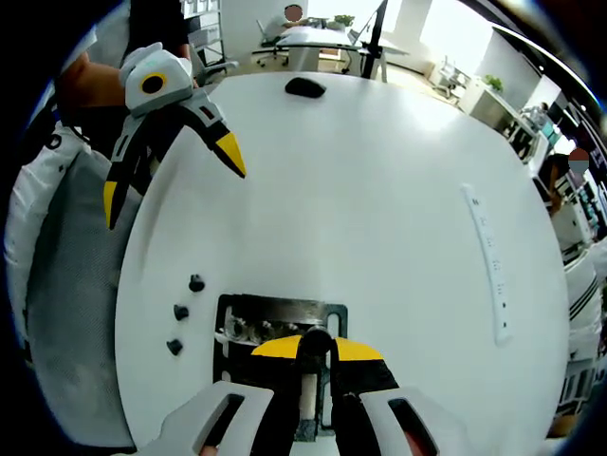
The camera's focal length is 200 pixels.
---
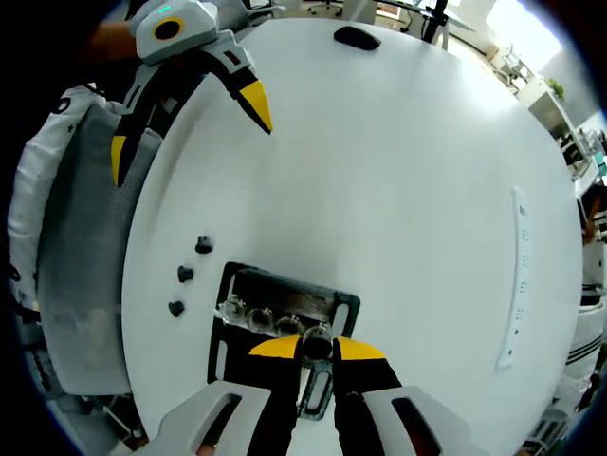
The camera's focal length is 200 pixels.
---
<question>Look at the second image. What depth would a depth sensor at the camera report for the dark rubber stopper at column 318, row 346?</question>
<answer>Approximately 0.117 meters</answer>
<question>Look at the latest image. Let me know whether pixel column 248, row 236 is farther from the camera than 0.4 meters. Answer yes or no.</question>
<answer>No</answer>
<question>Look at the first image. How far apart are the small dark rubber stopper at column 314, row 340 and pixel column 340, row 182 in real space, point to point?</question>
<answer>Approximately 0.217 meters</answer>
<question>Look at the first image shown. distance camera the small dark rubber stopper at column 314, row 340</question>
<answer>Approximately 0.118 meters</answer>
